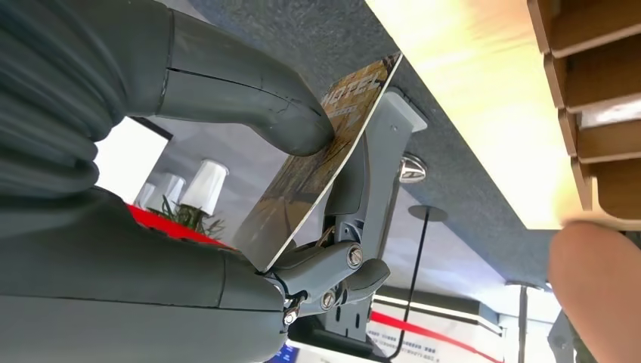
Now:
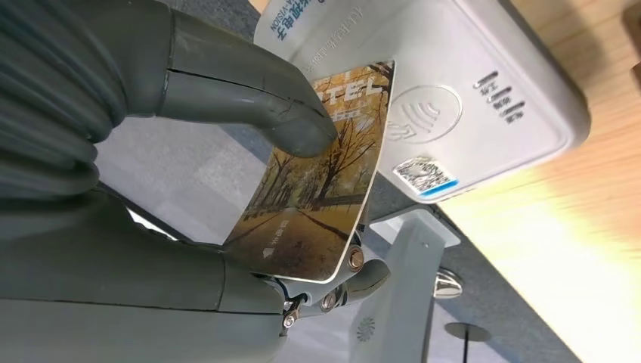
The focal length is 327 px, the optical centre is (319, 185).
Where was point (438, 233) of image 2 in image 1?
[406, 117]
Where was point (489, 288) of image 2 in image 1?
[450, 172]
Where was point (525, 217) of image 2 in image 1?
[431, 2]
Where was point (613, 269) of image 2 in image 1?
[497, 54]
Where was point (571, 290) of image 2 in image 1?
[470, 84]
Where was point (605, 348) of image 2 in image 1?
[496, 144]
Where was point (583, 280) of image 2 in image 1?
[478, 71]
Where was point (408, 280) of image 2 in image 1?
[375, 160]
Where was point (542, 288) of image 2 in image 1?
[450, 86]
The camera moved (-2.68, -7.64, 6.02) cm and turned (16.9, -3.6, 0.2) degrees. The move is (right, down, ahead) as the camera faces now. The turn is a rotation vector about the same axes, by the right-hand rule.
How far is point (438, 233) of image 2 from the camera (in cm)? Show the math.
In image 1: (406, 117)
Lens distortion: small
Without the rotation = (406, 117) rotated by (-16.9, 3.6, -0.2) degrees = (427, 214)
Parallax in y = 214 - 233 = -19 px
Pixels from centre = 214 - 185 = 29 px
Depth = (focal length · move down - pixels from centre · move ahead) / parallax = (327 · (-7.64) - 29 · 6.02) / (-19) = (-2498.28 - 174.58) / (-19) = -2672.86 / (-19) = 140.7 cm
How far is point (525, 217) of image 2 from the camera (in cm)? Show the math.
In image 1: (431, 2)
Lens distortion: small
Without the rotation = (431, 2) rotated by (-16.9, 3.6, -0.2) degrees = (441, 111)
Parallax in y = 111 - 217 = -106 px
Pixels from centre = 111 - 185 = -74 px
Depth = (focal length · move down - pixels from centre · move ahead) / parallax = (327 · (-7.64) - (-74) · 6.02) / (-106) = (-2498.28 - (-445.48)) / (-106) = -2052.8 / (-106) = 19.4 cm
